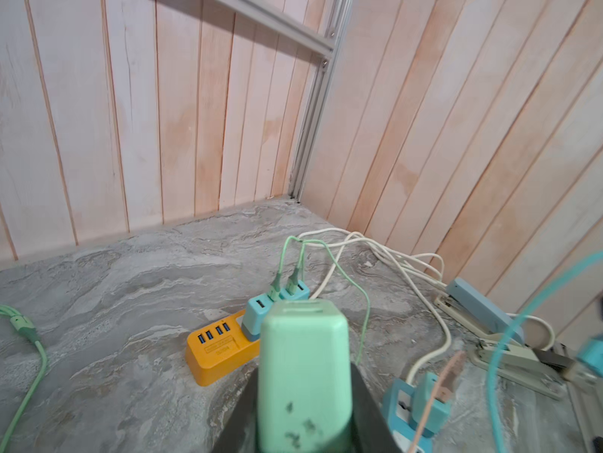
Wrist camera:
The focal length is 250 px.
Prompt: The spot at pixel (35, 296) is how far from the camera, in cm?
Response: ~30.8 centimetres

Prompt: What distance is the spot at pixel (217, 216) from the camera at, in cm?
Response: ~56.0 centimetres

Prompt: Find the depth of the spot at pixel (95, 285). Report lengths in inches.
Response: ~13.5 inches

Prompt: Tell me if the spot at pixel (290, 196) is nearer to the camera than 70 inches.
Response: yes

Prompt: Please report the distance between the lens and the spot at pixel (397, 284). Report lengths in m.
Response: ~0.538 metres

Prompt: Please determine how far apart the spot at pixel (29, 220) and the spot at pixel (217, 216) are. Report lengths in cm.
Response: ~28.1 centimetres

